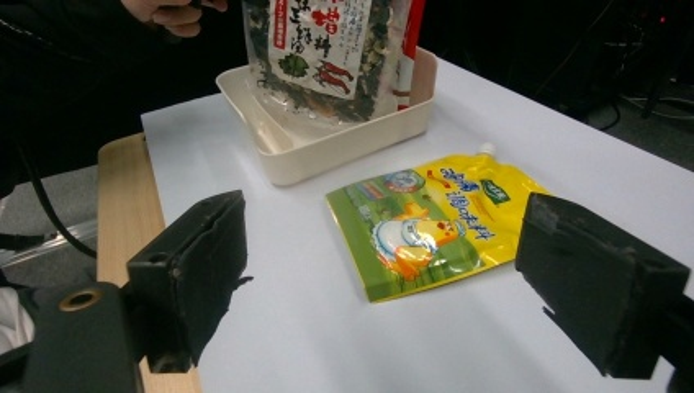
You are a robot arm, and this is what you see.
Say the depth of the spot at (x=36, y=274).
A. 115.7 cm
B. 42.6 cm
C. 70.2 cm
A. 115.7 cm

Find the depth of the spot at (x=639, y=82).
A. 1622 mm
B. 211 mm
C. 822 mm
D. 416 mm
A. 1622 mm

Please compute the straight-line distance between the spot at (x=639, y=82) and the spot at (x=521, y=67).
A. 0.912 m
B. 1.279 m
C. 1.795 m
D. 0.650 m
D. 0.650 m

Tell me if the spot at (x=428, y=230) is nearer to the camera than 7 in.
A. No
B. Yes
A. No

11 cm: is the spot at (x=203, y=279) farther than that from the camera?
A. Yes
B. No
B. No

